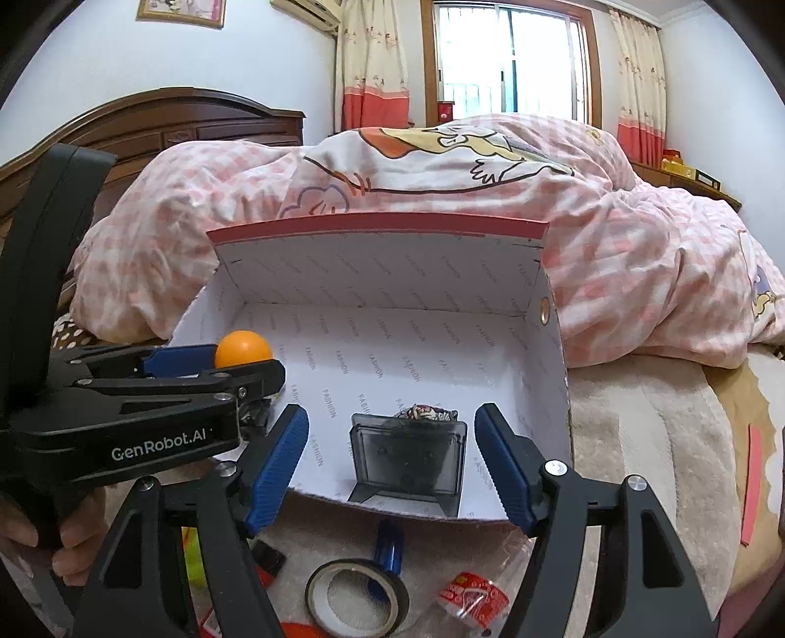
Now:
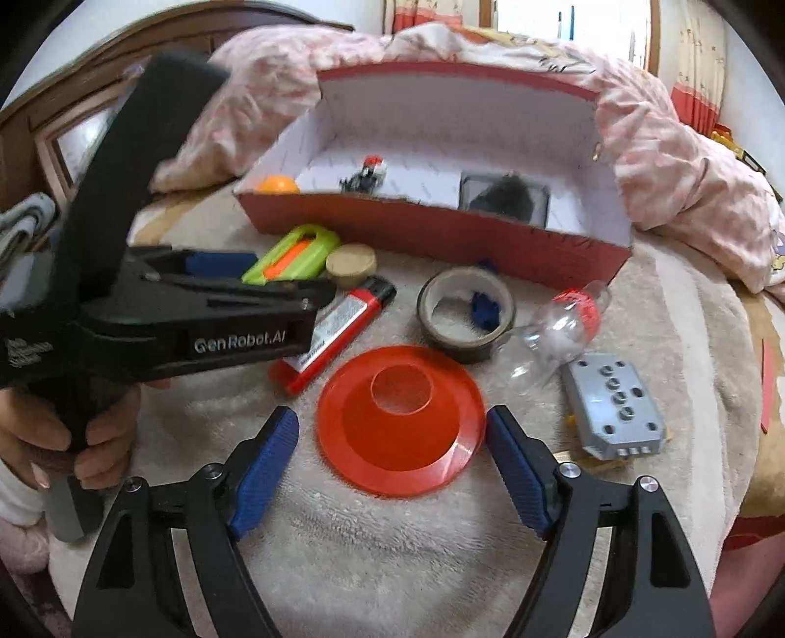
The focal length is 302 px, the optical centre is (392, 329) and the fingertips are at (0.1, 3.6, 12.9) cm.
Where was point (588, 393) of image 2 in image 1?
out of view
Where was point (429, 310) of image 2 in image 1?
[320, 599]
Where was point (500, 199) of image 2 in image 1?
[404, 449]
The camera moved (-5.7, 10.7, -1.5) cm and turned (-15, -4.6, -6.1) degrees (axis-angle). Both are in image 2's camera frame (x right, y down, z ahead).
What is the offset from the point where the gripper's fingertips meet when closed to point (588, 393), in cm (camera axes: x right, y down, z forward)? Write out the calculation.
Same point in image 1: out of view, so can't triangulate
Estimated depth ≈ 11.1 cm
Right of the camera ≈ 8.7 cm
Down from the camera ≈ 2.8 cm
From the fingertips = (right, down, depth) − fingertips = (8.7, 2.8, 11.1) − (0.1, 3.6, 12.9) = (8.6, -0.8, -1.8) cm
If I closed now, would that point be between the fingertips? no
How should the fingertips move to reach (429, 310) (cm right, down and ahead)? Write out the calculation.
Same point in image 1: (320, 599)
Lens distortion: too large to triangulate
Estimated depth ≈ 15.1 cm
Right of the camera = (x − centre x) × depth / focal length = (429 − 392) × 15.1 / 302 = 1.8 cm
Down from the camera = (y − centre y) × depth / focal length = (310 − 329) × 15.1 / 302 = -0.9 cm
From the fingertips = (right, down, depth) − fingertips = (1.8, -0.9, 15.1) − (0.1, 3.6, 12.9) = (1.7, -4.5, 2.2) cm
If I closed now, would that point be between the fingertips? no
